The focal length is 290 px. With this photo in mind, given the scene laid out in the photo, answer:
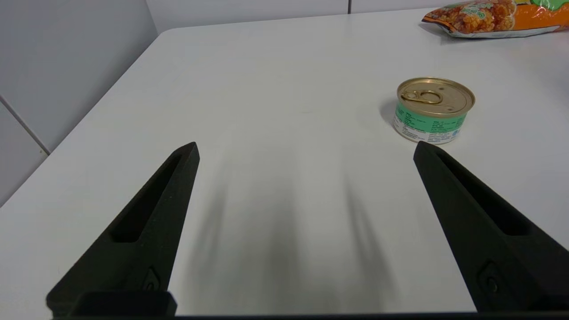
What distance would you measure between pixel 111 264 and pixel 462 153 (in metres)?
0.274

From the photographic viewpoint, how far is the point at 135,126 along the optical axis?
1.060 feet

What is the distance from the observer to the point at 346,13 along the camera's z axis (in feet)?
1.831

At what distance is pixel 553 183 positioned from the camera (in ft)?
0.729

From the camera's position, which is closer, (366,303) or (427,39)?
(366,303)

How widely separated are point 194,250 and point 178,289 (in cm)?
2.8

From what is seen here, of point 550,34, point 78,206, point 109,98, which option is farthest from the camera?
point 550,34

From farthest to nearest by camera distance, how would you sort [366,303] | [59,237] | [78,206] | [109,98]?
[109,98]
[78,206]
[59,237]
[366,303]

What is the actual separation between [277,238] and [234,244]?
31mm

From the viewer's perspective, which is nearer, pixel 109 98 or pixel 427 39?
pixel 109 98

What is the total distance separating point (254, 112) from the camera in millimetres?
325

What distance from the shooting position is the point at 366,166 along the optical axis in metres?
0.251

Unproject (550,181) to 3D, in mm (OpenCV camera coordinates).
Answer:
(206, 14, 223)

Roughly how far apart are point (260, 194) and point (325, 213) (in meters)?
0.056

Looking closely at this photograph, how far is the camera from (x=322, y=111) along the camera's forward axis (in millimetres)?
317

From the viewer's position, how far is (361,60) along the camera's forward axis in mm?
405

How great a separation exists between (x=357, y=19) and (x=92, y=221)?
518 millimetres

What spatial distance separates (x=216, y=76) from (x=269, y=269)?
0.298m

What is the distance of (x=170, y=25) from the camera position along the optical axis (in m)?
0.567

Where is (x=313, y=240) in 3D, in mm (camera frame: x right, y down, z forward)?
(17, 54, 202)

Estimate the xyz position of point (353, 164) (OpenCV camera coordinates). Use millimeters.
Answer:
(57, 0, 254)

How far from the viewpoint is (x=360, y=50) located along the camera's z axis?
0.430m

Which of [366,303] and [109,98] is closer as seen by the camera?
[366,303]
